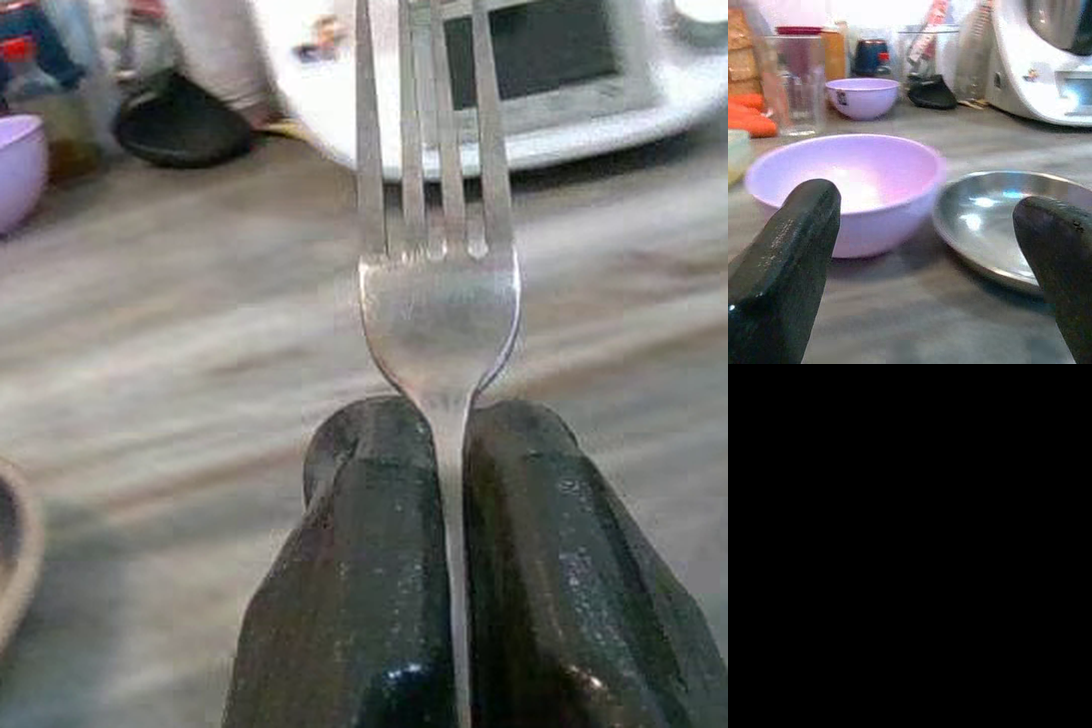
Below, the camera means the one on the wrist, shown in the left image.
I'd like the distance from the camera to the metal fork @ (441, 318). around 11.3 cm
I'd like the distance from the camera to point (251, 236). around 45.4 cm
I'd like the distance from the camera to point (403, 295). around 11.7 cm
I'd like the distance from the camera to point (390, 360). around 11.3 cm
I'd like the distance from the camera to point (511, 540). around 6.9 cm
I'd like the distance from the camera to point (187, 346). around 35.6 cm
